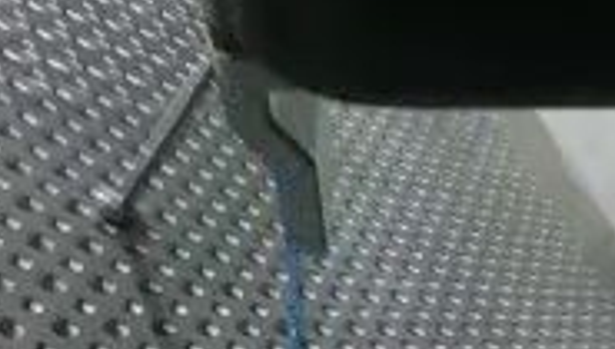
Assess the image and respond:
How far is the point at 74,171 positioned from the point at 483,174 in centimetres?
29.9

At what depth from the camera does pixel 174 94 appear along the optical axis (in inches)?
20.95

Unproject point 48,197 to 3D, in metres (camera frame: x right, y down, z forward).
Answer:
(-0.106, 0.010, 0.433)

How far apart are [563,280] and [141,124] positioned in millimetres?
282

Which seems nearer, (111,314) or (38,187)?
(111,314)

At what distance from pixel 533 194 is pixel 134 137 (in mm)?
302

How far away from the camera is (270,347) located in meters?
0.443

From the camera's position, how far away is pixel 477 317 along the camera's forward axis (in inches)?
21.18

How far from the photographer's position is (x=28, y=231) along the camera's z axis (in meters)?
0.414

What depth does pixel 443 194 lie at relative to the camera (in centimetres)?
61.3

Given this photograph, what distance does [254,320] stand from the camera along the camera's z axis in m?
0.446

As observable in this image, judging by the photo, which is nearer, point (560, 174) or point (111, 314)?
point (111, 314)

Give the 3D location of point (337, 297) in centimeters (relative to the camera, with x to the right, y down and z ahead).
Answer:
(1.4, 6.0, 49.1)

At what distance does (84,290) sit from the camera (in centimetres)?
40.7

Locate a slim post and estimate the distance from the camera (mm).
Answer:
[161, 147], 432 mm

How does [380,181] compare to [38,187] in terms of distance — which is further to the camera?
[380,181]

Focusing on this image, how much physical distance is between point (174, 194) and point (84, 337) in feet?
0.338

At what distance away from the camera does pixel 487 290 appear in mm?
563
